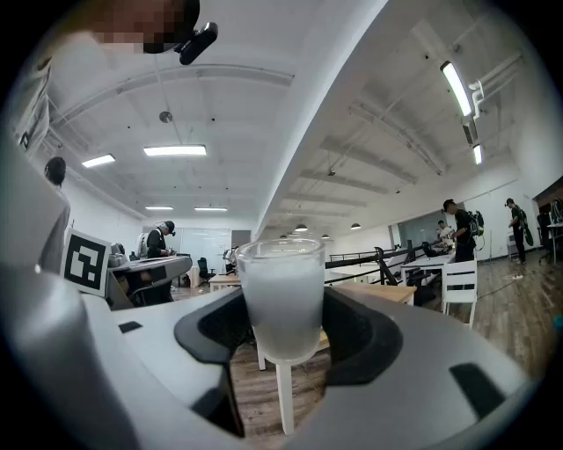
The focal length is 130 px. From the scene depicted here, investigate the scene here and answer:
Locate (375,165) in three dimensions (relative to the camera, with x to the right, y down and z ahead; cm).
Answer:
(260.7, -171.5, 328.3)

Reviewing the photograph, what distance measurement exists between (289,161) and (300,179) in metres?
3.122

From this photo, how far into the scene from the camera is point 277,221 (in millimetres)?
7400

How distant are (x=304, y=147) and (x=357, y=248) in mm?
7118

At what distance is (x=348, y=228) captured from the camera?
24.030 ft

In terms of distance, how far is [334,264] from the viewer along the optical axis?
1.666 meters

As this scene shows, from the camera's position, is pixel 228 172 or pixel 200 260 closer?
pixel 228 172

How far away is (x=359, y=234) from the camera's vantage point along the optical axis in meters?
6.821

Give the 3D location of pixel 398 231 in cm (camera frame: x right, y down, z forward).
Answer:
(547.7, 35.5, 531.7)

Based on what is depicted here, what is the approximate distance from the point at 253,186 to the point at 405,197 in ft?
20.811

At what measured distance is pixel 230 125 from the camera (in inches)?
87.81

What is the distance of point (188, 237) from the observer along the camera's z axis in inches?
196.73

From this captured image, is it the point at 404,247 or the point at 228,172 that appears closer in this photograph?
the point at 228,172

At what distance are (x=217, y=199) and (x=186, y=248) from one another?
8.299ft

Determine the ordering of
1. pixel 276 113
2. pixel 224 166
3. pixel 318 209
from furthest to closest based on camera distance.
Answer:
1. pixel 318 209
2. pixel 224 166
3. pixel 276 113

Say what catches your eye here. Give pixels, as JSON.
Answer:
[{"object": "cup", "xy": [282, 294]}]

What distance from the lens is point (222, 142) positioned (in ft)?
8.691

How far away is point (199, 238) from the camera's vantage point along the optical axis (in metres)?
5.142
